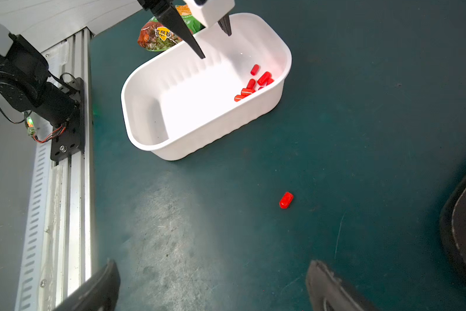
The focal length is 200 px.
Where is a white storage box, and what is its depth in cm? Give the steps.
Position in the image: (182, 110)
Opposite edges: (181, 42), (229, 132)
Span in the image = sqrt((229 - 181)^2 + (132 - 42)^2) = 102 px
Physical span: about 17.0 cm
Distance = focal length * physical span / span in the image = 200 * 17.0 / 102 = 33.3 cm
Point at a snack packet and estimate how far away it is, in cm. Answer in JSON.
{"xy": [157, 39], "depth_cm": 40.8}
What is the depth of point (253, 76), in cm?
35.5
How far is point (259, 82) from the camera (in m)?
0.341
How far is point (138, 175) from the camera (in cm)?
33.6
